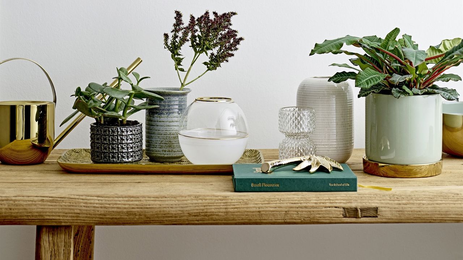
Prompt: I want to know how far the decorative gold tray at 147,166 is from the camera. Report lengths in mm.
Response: 1169 mm

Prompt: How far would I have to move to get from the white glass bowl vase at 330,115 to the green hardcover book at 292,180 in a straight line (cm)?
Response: 20.7 cm

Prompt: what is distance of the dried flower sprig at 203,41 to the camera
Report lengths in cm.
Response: 119.9 cm

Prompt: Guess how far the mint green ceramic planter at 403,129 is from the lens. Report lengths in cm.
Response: 112.0 cm

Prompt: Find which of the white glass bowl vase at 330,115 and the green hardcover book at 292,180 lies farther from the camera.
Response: the white glass bowl vase

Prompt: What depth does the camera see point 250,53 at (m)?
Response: 1.464 m

